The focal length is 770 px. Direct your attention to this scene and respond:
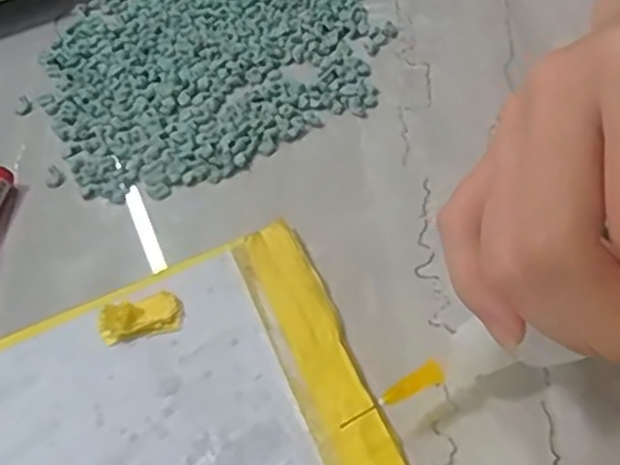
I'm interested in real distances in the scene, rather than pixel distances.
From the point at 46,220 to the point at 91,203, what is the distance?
0.02 metres

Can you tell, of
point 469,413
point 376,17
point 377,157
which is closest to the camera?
point 469,413

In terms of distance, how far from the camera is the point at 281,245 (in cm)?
25.7

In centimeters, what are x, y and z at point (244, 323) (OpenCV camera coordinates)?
(-1.9, 2.7, 24.1)

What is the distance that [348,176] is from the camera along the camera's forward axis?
0.906ft

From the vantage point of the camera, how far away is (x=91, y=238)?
0.899ft

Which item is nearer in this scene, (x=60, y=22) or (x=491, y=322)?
(x=491, y=322)

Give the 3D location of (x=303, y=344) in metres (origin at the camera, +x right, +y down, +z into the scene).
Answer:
(-0.001, 0.032, 0.235)

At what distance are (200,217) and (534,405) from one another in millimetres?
125

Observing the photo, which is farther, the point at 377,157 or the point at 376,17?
the point at 376,17

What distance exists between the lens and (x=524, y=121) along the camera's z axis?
0.17m

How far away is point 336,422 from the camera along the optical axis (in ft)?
0.73

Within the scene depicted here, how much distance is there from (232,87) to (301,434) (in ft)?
0.47

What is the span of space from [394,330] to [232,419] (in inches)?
2.15

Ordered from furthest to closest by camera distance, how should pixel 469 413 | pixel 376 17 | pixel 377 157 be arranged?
pixel 376 17 > pixel 377 157 > pixel 469 413

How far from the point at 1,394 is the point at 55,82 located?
0.443 ft

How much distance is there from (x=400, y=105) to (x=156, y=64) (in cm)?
10.3

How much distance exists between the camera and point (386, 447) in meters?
0.22

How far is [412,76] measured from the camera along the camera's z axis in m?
0.30

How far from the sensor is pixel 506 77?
0.30 m

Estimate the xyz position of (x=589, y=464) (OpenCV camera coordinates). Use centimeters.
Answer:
(7.5, 6.1, 21.1)

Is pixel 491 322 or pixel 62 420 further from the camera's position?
pixel 62 420

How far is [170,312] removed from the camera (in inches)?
9.60
